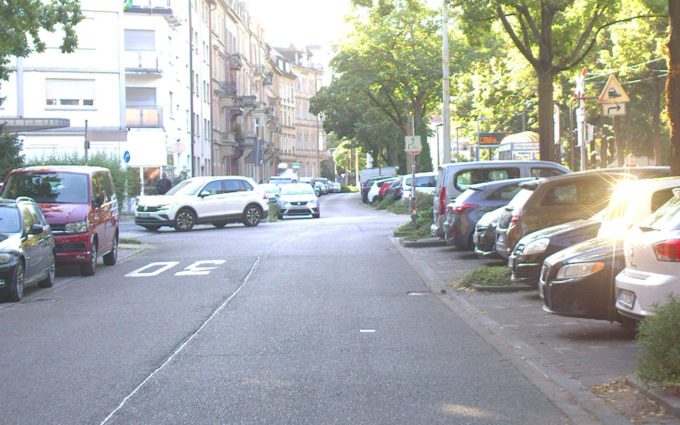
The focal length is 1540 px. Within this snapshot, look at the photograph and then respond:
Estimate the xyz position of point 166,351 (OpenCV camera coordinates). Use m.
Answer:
(-1.60, 1.27, 14.16)

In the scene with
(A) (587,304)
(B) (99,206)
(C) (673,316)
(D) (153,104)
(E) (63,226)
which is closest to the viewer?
(C) (673,316)

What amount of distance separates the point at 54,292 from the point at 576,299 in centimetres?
1133

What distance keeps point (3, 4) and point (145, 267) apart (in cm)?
580

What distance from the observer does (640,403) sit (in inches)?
397

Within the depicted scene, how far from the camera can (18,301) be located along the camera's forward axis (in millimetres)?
21801

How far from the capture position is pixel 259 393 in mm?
10851

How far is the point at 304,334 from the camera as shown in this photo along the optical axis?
15575 millimetres

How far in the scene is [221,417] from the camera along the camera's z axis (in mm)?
9745

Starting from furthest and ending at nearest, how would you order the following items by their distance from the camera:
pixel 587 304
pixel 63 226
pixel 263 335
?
pixel 63 226, pixel 263 335, pixel 587 304

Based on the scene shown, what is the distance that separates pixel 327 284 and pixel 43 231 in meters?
4.36

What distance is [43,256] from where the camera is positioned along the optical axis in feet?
73.9

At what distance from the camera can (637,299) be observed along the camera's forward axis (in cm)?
1232

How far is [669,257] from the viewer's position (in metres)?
11.7

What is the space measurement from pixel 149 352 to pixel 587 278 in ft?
13.6

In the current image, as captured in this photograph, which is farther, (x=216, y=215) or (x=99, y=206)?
(x=216, y=215)

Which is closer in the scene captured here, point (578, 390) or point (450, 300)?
point (578, 390)

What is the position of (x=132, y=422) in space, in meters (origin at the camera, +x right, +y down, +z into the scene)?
(-1.28, 1.29, 9.52)

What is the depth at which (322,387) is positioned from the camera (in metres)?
11.2

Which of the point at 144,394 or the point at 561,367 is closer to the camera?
the point at 144,394

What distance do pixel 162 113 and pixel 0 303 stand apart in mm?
58701

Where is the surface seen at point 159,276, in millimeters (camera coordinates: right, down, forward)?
(-3093, 1099, 26444)

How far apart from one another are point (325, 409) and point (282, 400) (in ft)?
1.74
